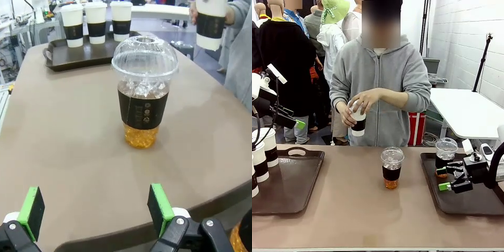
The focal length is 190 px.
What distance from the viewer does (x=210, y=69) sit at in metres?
2.640

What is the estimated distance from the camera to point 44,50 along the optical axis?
606 mm

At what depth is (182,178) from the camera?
0.284m

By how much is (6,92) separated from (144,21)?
5.021 meters

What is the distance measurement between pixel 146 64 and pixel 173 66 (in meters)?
0.038

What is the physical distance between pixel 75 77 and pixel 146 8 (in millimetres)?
1668

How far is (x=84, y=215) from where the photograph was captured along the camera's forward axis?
0.776 ft

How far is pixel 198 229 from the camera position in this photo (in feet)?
0.280

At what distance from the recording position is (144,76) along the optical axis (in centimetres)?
21.7

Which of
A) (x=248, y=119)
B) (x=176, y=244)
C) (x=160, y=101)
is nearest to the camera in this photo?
(x=176, y=244)

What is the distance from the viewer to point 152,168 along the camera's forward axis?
0.978ft

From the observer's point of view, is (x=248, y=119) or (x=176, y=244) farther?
(x=248, y=119)

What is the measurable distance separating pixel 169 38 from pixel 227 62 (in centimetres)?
171.5

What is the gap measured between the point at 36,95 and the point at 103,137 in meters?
0.240

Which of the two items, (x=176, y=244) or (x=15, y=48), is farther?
(x=15, y=48)

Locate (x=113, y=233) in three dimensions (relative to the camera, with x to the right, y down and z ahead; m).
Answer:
(-0.013, 0.122, 0.192)

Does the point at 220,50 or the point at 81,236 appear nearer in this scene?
the point at 81,236

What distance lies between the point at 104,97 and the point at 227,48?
2690 millimetres

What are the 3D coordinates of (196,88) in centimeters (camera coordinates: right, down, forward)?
(19.4, -10.4, 48.8)

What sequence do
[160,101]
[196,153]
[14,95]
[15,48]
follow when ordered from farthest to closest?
1. [15,48]
2. [14,95]
3. [196,153]
4. [160,101]

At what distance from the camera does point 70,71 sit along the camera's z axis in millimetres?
543

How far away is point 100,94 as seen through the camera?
45.1cm

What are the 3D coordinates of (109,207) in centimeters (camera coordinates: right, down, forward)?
(-2.3, 11.2, 24.7)
